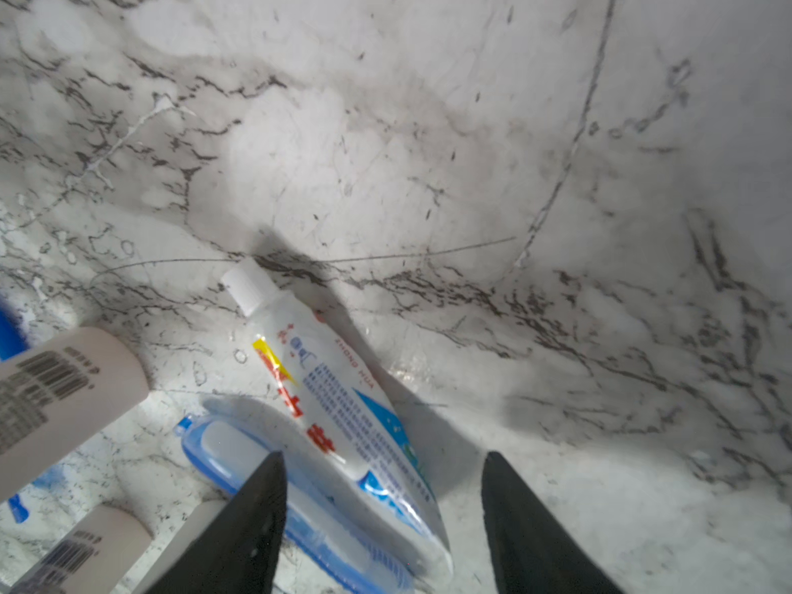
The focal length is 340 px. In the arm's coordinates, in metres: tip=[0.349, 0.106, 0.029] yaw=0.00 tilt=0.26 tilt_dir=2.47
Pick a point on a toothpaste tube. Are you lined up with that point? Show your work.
Toothpaste tube: at (329, 403)
Going straight down, the gripper lands at: (392, 459)
Gap right in the picture: about -0.019 m
Gap up in the picture: about 0.016 m
Picture right, in the arm's axes = (cos(yaw), sin(yaw)) = (cos(0.00), sin(0.00)) = (1.000, 0.000)
Picture up, in the arm's axes = (-sin(yaw), cos(yaw)) = (0.000, 1.000)
Move = gap right * picture right + gap up * picture up = -0.019 * (1.000, 0.000) + 0.016 * (0.000, 1.000) = (-0.019, 0.016) m
Target = tip + move = (0.349, 0.106) + (-0.019, 0.016) = (0.330, 0.122) m
Distance to move = sqrt((-0.019)^2 + 0.016^2) = 0.025 m
Lined up (within 0.02 m)? 0.025 >= 0.02, so no
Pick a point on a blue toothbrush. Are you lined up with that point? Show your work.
Blue toothbrush: at (228, 448)
Going straight down, the gripper lands at: (392, 459)
Gap right in the picture: about -0.063 m
Gap up in the picture: about -0.016 m (measured in the arm's xy plane; from this camera angle, the point appears above the landing spot)
Picture right, in the arm's axes = (cos(yaw), sin(yaw)) = (cos(0.00), sin(0.00)) = (1.000, 0.000)
Picture up, in the arm's axes = (-sin(yaw), cos(yaw)) = (0.000, 1.000)
Move = gap right * picture right + gap up * picture up = -0.063 * (1.000, 0.000) + (-0.016) * (0.000, 1.000) = (-0.063, -0.016) m
Target = tip + move = (0.349, 0.106) + (-0.063, -0.016) = (0.286, 0.090) m
Distance to move = sqrt((-0.063)^2 + (-0.016)^2) = 0.065 m
Lined up (within 0.02 m)? 0.065 >= 0.02, so no
